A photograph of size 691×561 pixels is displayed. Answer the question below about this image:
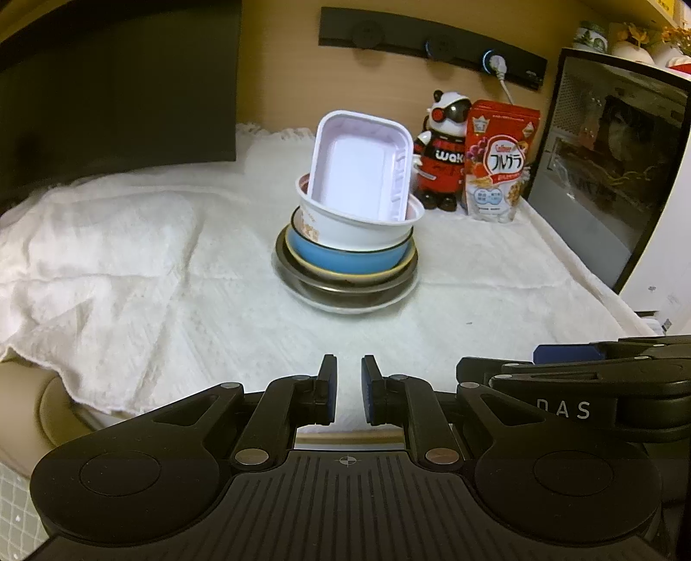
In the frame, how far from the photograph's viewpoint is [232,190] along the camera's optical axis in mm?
545

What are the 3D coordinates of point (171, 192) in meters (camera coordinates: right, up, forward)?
(-0.310, 0.161, 0.493)

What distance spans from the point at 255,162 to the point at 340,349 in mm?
418

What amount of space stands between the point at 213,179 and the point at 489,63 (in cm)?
59.5

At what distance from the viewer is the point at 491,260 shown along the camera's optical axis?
0.508 meters

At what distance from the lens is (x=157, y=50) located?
0.369 meters

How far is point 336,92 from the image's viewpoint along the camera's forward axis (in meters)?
0.575

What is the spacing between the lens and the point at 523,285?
465 millimetres

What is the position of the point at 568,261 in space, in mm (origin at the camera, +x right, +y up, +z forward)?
(403, 40, 490)

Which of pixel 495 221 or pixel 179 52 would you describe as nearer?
pixel 179 52

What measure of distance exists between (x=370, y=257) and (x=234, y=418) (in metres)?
0.264

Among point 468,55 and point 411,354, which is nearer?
point 411,354

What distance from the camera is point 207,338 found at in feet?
1.101

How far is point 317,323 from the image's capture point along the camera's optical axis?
14.71 inches

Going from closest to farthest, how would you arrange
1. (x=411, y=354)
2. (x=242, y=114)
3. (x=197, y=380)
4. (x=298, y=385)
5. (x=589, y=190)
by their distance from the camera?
(x=298, y=385) → (x=197, y=380) → (x=411, y=354) → (x=589, y=190) → (x=242, y=114)

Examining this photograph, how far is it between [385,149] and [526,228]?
399mm

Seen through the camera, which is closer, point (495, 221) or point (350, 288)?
point (350, 288)

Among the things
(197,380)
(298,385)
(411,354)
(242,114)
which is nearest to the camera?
(298,385)

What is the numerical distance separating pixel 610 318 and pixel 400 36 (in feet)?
2.040

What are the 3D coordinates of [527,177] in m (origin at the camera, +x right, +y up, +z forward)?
(0.414, 0.245, 0.631)

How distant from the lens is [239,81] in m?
0.542

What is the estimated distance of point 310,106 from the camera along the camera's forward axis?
0.591 m

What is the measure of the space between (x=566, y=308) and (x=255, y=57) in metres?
0.733
